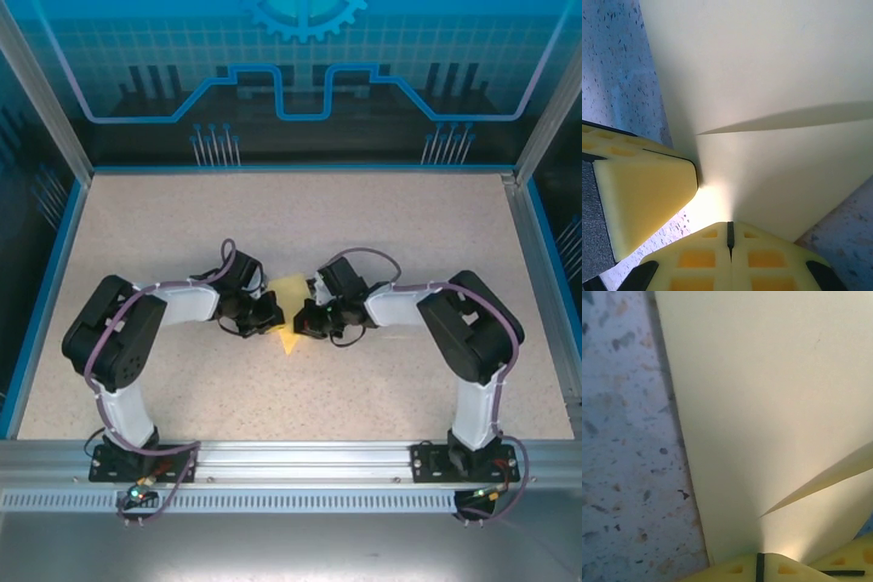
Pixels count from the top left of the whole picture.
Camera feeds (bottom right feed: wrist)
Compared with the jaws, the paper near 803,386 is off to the right.
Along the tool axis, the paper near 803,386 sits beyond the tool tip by 1.2 cm.
